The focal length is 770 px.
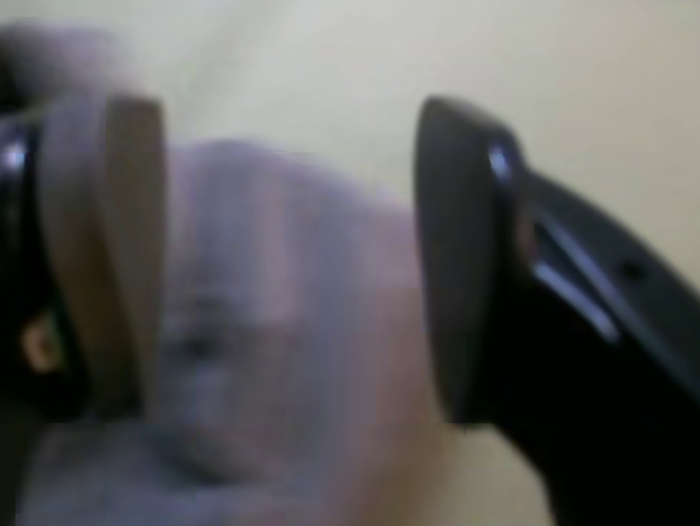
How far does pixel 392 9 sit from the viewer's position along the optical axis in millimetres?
296

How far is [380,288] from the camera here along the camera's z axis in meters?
0.230

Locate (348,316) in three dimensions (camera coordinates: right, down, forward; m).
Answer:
(-0.001, 0.015, 0.226)

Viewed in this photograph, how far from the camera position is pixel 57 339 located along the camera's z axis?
0.090 metres

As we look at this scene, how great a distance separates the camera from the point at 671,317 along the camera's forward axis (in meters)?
0.074

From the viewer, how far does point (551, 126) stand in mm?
281

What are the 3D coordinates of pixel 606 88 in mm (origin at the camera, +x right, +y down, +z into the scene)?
(93, -64, 287)

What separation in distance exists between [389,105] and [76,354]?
0.686 ft

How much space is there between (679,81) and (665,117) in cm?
1.7

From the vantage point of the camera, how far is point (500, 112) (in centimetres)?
28.2

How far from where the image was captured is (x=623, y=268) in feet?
0.266

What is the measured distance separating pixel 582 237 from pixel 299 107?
210 millimetres

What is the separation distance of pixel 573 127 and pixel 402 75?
6.5cm

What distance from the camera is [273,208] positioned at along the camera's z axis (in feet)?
0.763

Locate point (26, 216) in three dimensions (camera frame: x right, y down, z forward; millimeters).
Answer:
(-36, -5, 83)

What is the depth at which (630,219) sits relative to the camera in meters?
0.271
